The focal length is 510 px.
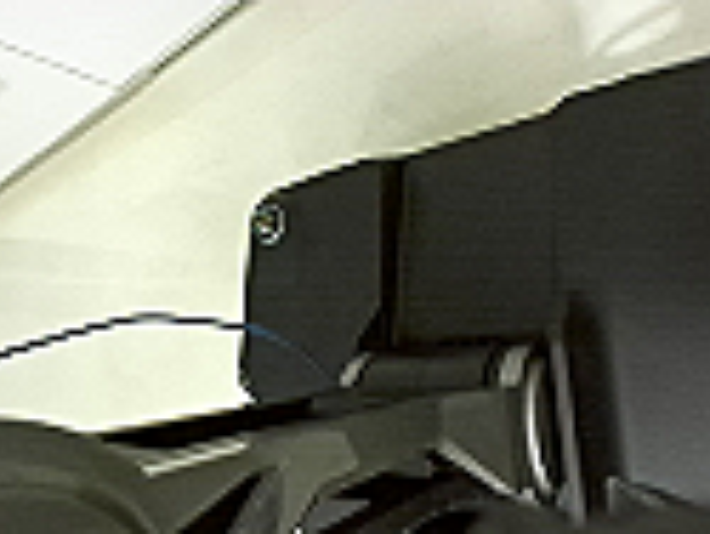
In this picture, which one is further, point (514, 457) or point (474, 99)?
point (474, 99)

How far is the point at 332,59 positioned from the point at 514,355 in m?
0.806

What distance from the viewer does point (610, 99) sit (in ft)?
1.462

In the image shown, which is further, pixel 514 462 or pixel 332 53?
pixel 332 53

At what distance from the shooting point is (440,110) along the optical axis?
87.1 centimetres

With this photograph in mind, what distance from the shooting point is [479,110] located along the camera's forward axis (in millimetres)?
830

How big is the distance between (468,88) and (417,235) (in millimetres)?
374

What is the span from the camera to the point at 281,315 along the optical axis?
2.172 ft

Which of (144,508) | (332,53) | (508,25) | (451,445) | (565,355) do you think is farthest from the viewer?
(332,53)

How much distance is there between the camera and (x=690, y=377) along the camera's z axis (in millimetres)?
385

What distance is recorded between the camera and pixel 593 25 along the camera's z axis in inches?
29.12

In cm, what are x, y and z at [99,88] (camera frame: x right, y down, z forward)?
(-60.3, -42.4, 123.0)

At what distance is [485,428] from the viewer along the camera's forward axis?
1.154ft

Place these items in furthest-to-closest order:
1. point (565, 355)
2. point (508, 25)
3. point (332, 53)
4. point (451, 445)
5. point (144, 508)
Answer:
point (332, 53), point (508, 25), point (565, 355), point (451, 445), point (144, 508)

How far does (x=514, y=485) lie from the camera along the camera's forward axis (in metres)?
0.365

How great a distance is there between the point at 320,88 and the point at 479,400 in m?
0.830

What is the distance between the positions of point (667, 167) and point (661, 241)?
0.062m

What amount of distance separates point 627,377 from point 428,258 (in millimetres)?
245

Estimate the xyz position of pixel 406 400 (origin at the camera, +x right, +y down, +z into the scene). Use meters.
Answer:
(0.031, 0.080, 0.308)

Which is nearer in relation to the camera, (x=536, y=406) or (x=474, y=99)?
(x=536, y=406)

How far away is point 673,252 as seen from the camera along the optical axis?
0.404 m

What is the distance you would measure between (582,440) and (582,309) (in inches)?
4.13

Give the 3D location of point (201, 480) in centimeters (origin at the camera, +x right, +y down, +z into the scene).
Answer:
(-5.6, 7.8, 19.0)
